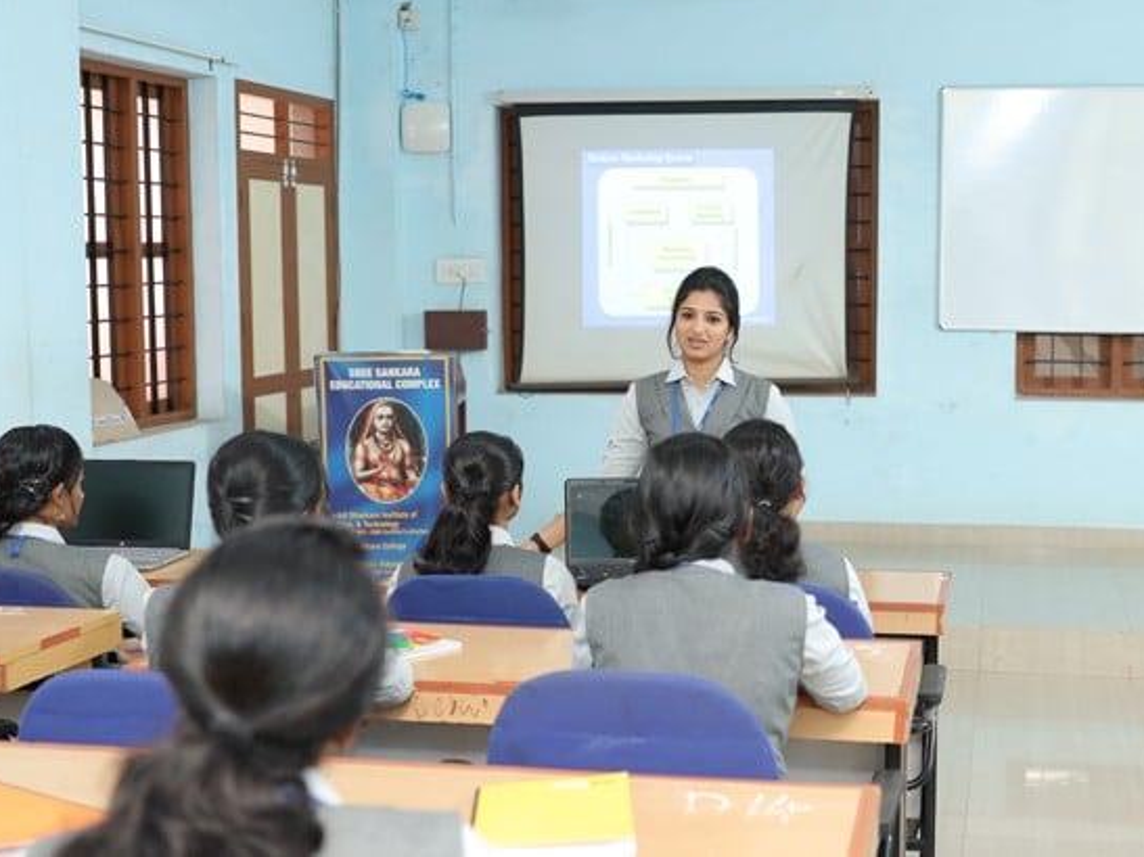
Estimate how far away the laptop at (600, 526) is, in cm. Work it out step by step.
Edge pixels: (587, 478), (587, 589)
True size ~ 26.7 cm
Size in the image = 589 - 478 = 111 px
Focal length ~ 1520 px
Depth = focal length * true size / size in the image = 1520 * 26.7 / 111 = 365.6 cm
